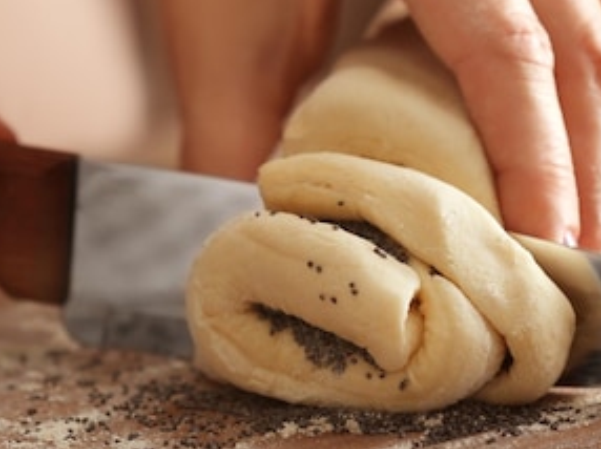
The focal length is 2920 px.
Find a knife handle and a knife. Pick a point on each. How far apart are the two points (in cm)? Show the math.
Knife handle: at (26, 221), depth ≈ 67.2 cm
Knife: at (175, 210), depth ≈ 65.2 cm
Difference in the image plane ≈ 3.6 cm
Depth difference = 67.2 - 65.2 = 2.0 cm
Total distance = √(difference in the image plane² + depth difference²) = √(3.6² + 2.0²) = 4.1 cm
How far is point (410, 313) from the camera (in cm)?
59.5
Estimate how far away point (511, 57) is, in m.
0.633
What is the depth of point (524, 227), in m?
0.622
